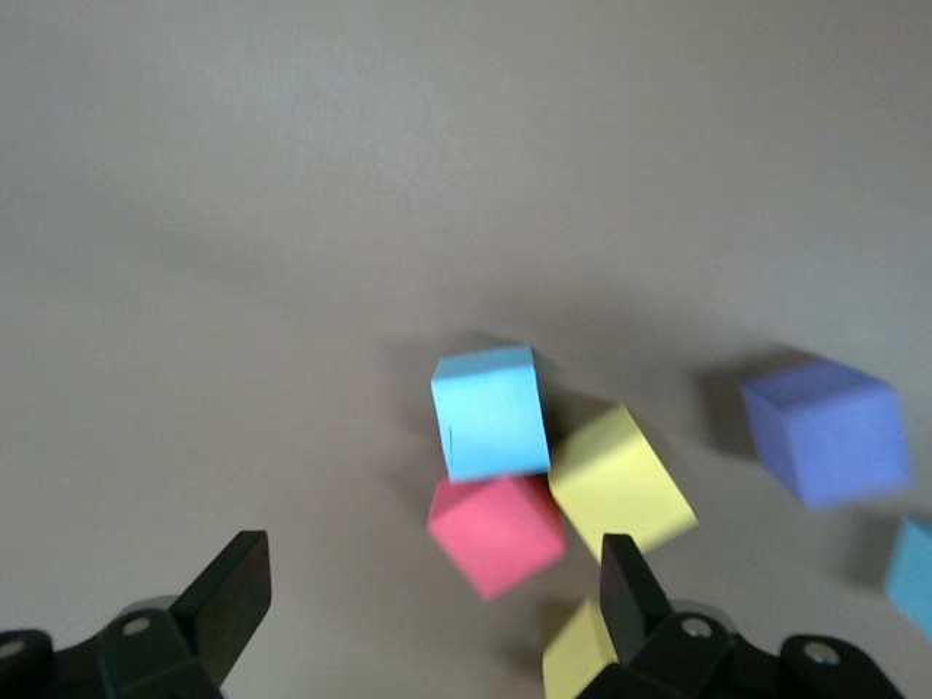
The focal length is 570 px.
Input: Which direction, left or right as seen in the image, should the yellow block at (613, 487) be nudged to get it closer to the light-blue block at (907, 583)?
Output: Right.
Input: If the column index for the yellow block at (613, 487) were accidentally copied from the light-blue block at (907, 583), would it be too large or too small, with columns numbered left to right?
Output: Too large.
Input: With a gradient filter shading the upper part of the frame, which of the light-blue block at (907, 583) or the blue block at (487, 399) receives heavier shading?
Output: The blue block.
